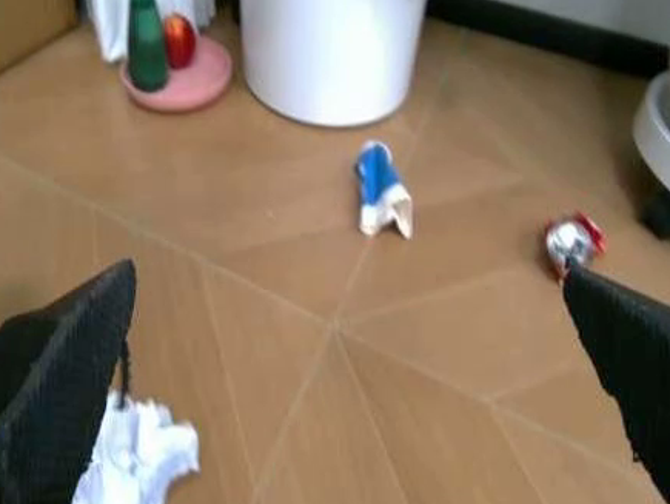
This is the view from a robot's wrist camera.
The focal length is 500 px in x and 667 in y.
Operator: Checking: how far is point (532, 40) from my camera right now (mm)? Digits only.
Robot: 1205
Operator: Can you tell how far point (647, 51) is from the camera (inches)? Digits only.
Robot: 44.4
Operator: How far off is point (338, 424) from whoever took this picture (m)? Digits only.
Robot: 0.565
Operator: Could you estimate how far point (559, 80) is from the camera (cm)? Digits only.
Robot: 112.0
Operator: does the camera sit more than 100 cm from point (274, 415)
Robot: No.
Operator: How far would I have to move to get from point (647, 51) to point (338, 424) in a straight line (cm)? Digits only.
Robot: 99.8
